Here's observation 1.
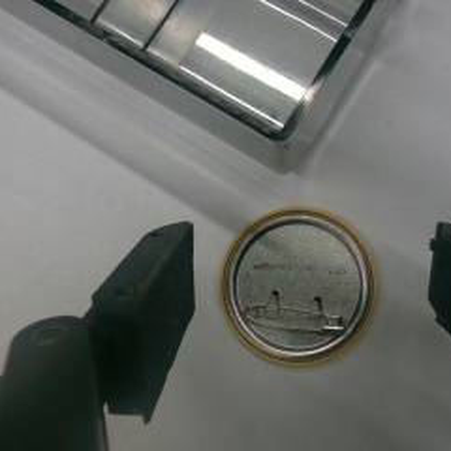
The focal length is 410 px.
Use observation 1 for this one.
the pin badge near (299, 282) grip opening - 4.3 cm.
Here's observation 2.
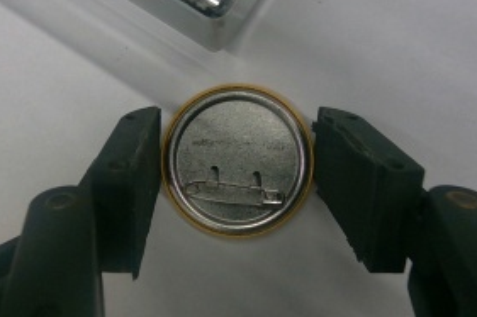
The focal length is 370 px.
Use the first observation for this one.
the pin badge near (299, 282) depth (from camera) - 11.8 cm.
